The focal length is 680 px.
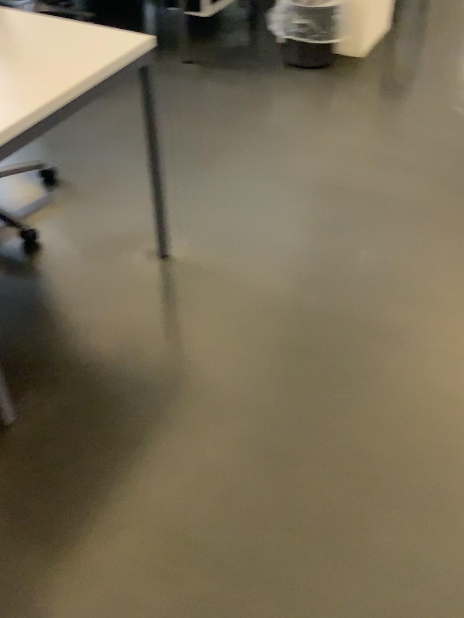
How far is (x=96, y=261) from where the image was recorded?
7.42 feet

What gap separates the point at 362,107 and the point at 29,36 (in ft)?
5.59

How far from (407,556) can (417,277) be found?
96 cm

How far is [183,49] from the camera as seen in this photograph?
3.60m

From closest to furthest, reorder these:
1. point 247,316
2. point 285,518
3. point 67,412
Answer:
point 285,518
point 67,412
point 247,316

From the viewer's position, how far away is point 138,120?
9.90 feet

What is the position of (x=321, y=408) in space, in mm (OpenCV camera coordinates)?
(233, 260, 1801)

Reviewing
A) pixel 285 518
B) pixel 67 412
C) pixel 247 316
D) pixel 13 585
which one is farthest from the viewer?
pixel 247 316

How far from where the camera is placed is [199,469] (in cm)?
167

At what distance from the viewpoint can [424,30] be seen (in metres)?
3.78

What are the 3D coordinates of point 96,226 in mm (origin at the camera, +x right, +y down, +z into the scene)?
(-476, -292, 2411)

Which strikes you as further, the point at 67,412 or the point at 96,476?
the point at 67,412

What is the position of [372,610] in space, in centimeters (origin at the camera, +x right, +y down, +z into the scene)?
(28, 61, 142)

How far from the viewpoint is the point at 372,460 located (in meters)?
1.68

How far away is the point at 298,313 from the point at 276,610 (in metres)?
0.89

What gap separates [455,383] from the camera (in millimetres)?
1859

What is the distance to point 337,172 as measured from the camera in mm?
2669

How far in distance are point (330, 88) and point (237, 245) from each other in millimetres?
1317

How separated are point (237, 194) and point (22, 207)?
78 cm

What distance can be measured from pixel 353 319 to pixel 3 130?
1119 mm

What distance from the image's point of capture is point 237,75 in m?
3.34

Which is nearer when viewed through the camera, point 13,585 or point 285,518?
point 13,585
